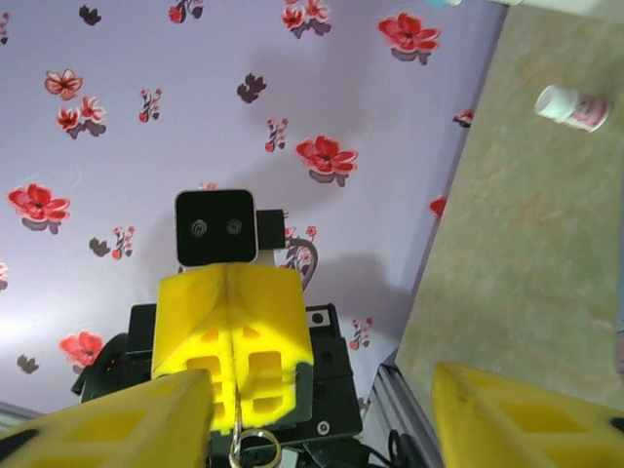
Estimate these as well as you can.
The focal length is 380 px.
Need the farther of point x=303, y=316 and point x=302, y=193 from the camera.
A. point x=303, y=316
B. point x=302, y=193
B
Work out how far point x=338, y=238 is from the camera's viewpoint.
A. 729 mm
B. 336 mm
A
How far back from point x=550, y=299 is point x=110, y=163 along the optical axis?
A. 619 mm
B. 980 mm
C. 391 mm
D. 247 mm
C
